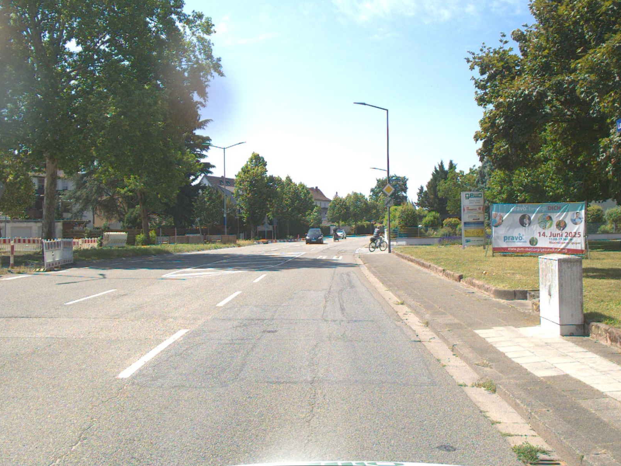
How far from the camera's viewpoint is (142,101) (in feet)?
91.4

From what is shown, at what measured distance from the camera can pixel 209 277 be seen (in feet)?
65.0

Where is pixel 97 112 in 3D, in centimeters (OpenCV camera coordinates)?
(-936, -506, 2770)

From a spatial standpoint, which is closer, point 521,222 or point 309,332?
point 309,332

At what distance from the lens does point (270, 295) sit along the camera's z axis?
14.5 meters

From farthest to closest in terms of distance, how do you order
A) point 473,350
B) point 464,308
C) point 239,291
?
point 239,291 → point 464,308 → point 473,350

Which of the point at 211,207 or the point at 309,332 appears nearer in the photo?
the point at 309,332

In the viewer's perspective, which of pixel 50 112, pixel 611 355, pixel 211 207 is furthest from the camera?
pixel 211 207

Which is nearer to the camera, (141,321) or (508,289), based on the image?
(141,321)

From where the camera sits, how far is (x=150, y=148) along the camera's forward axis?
30.1 meters

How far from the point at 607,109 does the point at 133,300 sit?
33.5 ft

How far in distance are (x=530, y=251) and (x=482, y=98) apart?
8452 mm

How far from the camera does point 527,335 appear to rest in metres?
8.26

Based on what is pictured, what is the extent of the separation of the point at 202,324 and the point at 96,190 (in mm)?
66380

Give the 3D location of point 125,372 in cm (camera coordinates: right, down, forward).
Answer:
(-195, 140, 663)

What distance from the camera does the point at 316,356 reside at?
7.61 m

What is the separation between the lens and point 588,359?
264 inches

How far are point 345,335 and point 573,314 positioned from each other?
10.2 feet

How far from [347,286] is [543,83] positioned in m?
7.05

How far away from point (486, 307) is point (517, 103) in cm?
516

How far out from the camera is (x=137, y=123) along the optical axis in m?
28.1

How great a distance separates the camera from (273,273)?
2208cm

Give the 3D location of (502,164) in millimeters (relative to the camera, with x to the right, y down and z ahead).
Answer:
(5468, -1861, 17764)
